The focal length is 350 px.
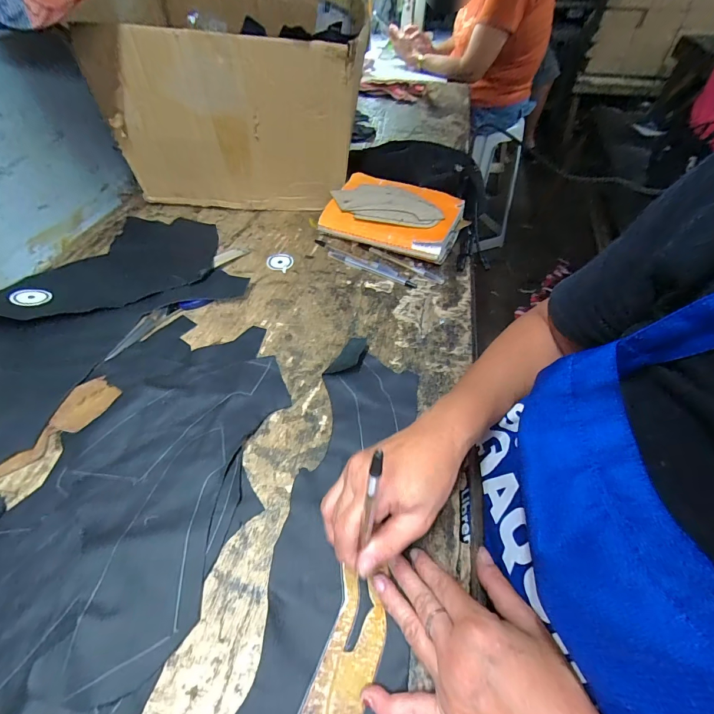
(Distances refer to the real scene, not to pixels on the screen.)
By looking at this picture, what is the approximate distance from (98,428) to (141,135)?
44.6cm

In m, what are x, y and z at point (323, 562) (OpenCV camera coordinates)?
(-0.026, 0.160, 0.276)

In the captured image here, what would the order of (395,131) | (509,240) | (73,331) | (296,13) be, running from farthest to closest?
(509,240), (395,131), (296,13), (73,331)

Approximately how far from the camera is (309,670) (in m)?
0.237

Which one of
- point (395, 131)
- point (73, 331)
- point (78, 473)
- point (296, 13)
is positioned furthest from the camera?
point (395, 131)

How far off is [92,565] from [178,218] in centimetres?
52.9

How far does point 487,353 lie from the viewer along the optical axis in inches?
13.76

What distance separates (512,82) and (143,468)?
1598 mm

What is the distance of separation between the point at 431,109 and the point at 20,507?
1141 mm

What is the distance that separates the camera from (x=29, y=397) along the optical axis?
37.1 centimetres

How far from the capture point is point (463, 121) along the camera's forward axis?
0.919m

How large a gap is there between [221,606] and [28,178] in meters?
0.611

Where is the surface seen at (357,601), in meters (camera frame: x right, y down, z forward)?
(0.000, 0.181, 0.261)

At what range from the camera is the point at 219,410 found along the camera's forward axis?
14.25 inches

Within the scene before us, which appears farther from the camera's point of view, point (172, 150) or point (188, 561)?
point (172, 150)

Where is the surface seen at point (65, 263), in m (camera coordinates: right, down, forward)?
(-0.424, -0.136, 0.514)

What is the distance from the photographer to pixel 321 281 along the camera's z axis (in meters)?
0.505

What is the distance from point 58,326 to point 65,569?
0.296 meters

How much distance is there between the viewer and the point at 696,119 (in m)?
0.901

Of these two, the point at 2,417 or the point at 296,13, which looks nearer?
the point at 2,417

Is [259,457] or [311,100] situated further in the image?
[311,100]

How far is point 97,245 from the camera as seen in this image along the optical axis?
551 mm

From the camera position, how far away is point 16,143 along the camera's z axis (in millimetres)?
475
